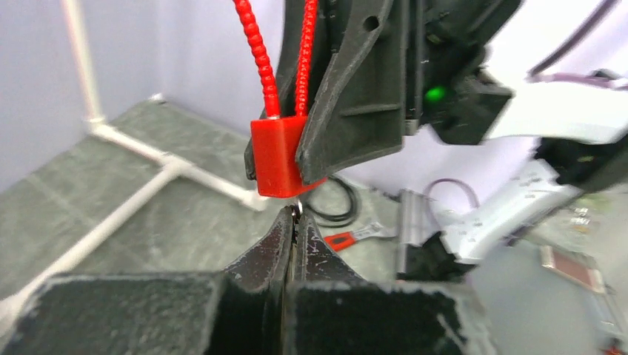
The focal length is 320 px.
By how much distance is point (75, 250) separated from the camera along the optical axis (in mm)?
477

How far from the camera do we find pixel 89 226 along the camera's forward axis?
1.749 feet

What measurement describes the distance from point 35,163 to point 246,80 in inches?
17.79

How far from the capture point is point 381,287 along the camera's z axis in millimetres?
34

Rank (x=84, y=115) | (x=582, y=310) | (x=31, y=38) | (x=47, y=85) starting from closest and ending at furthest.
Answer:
(x=31, y=38), (x=47, y=85), (x=84, y=115), (x=582, y=310)

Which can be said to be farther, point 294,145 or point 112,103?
point 112,103

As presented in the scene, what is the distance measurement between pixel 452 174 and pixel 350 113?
74.5 centimetres

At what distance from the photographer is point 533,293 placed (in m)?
0.734

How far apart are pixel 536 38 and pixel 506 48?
0.165ft

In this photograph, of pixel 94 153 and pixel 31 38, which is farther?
pixel 94 153

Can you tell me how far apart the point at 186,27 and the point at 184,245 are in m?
0.500

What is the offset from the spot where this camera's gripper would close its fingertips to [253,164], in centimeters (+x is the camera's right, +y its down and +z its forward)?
(-1.8, -2.4, -1.8)

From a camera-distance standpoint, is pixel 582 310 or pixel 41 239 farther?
pixel 582 310

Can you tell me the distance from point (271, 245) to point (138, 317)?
0.068 metres

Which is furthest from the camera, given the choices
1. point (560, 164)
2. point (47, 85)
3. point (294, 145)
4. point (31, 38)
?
point (47, 85)

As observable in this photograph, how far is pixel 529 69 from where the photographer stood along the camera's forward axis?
0.619 m

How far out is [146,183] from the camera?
24.82 inches

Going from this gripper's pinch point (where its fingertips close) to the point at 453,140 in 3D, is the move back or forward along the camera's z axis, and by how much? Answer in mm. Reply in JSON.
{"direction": "forward", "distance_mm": 131}

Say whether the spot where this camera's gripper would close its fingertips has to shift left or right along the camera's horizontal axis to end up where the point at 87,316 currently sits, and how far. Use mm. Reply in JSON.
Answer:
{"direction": "left", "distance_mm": 16}

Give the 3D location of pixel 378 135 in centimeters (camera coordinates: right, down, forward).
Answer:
(3.4, -2.3, 16.8)

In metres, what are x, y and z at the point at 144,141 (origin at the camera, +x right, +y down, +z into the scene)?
(-0.375, -0.084, 0.709)

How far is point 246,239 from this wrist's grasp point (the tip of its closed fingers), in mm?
489

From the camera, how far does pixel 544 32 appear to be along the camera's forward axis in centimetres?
57.7

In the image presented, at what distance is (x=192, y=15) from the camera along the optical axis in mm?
709

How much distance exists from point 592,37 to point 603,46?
28 millimetres

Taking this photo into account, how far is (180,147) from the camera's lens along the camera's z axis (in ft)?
2.395

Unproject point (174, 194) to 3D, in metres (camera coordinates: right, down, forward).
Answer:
(-0.275, 0.031, 0.632)
